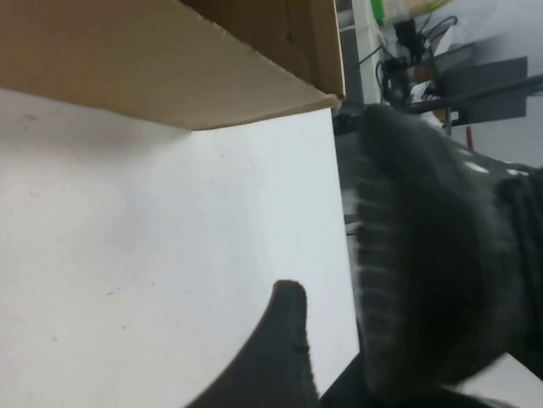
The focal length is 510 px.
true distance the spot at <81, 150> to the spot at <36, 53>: 0.094 m
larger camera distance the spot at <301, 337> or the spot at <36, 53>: the spot at <36, 53>
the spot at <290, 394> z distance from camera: 0.066 m
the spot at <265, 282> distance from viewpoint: 0.504 m
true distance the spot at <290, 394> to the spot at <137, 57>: 0.190 m
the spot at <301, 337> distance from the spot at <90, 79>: 0.200 m
